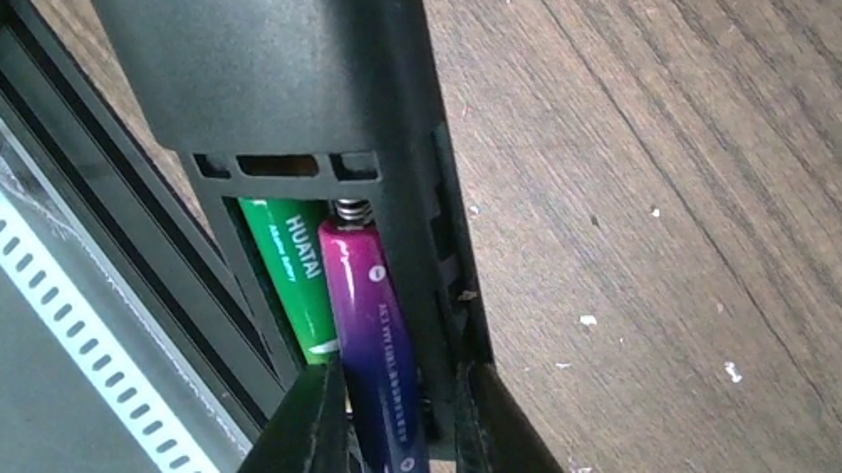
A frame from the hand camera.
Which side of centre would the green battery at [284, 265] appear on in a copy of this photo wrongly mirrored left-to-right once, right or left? right
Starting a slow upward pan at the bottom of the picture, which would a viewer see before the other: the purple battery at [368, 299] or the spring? the purple battery
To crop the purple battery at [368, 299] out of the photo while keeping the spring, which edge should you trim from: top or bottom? bottom
